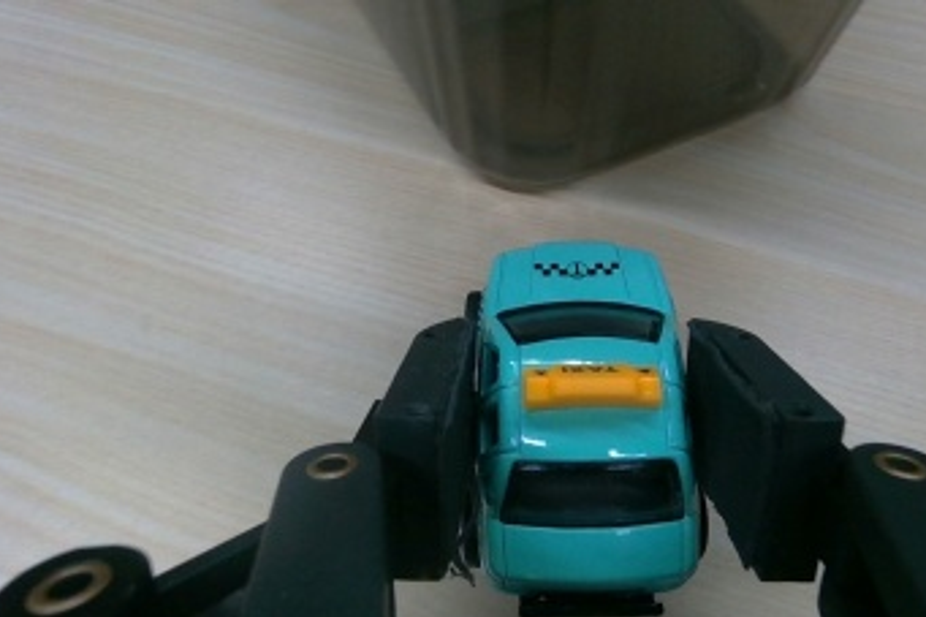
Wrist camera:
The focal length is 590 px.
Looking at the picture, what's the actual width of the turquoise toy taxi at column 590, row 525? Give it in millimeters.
30

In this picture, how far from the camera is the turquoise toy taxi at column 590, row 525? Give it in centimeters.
8.0

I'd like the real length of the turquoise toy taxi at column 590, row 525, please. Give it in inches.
2.2

